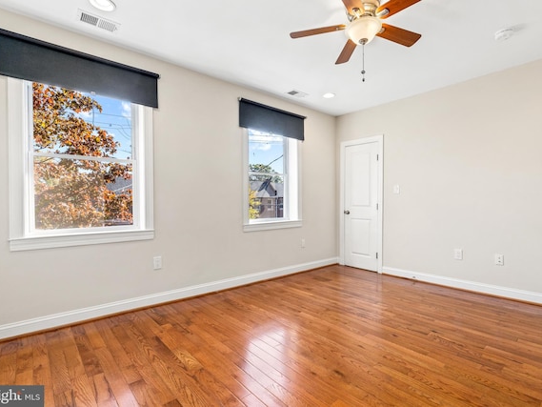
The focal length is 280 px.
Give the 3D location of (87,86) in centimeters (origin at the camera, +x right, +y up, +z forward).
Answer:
(-166, 106, 262)

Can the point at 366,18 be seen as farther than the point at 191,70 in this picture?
No

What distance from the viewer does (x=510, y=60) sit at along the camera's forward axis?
114 inches

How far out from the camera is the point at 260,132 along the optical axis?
409 cm

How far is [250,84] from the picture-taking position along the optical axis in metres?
3.66

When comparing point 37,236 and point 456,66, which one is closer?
point 37,236

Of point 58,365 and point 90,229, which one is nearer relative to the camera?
point 58,365

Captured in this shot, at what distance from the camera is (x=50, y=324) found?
2.49 m

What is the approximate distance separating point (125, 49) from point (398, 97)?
11.4ft

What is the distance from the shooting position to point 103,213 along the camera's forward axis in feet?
9.32

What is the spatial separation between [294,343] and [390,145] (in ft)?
10.6

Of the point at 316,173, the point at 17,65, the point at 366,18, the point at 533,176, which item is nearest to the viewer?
the point at 366,18

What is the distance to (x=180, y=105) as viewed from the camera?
3.21 metres

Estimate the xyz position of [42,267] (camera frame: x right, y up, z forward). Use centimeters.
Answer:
(-193, -54, 247)

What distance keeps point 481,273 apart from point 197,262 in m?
3.40

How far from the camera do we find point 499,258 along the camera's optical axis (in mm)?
3151

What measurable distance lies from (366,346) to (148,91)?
123 inches

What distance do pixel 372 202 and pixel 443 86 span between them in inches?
72.5

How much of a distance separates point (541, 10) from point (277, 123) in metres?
2.84

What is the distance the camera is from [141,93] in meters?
2.92

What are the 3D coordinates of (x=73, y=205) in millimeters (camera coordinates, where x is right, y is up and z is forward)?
(-1814, -17, 2680)

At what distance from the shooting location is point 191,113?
3293 mm

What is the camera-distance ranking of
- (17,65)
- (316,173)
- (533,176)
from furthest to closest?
(316,173), (533,176), (17,65)
